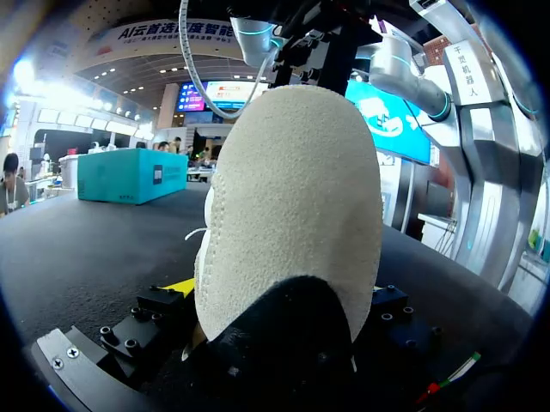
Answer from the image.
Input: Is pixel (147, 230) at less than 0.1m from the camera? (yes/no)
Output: no
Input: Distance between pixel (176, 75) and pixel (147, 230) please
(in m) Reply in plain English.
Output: The estimated distance from pixel (147, 230) to pixel (176, 75) is 7.556m.
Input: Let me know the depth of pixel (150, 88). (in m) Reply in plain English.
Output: The distance between the lens and pixel (150, 88) is 4.555m.
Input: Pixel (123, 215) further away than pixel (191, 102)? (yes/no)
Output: no
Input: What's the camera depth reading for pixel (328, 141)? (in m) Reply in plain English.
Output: The z-distance from the camera to pixel (328, 141) is 0.050m.
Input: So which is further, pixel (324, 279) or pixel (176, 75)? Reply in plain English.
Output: Comparing pixel (324, 279) with pixel (176, 75), the object at greater depth is pixel (176, 75).
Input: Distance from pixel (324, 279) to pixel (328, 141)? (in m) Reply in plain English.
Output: From pixel (328, 141) to pixel (324, 279) it is 0.042m.
